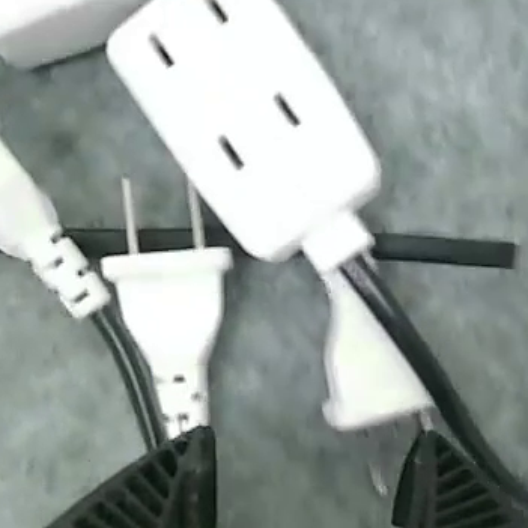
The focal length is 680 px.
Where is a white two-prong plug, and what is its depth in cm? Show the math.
Position in the image: (170, 289)
Edges: (123, 318), (222, 278)
Apparent size = √((222 - 123)² + (318 - 278)²) = 107 px
Real size ≈ 2.1 cm
Distance = focal length × real size / apparent size = 680 × 2.1 / 107 = 13.3 cm
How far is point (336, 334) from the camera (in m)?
0.14
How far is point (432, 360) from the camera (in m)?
0.14
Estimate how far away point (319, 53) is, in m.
0.15
